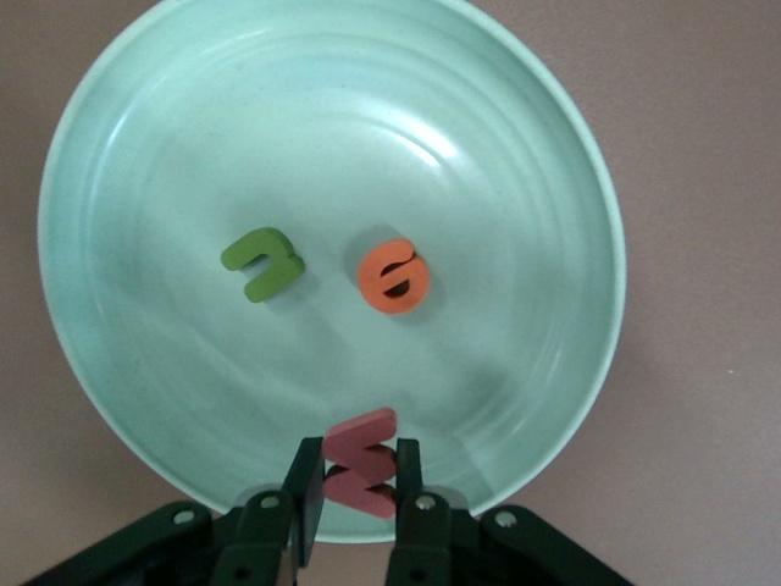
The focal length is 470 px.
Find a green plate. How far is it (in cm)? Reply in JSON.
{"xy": [366, 134], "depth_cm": 16.3}
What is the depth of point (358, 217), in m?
0.172
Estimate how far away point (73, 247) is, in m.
0.169
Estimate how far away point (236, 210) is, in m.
0.175
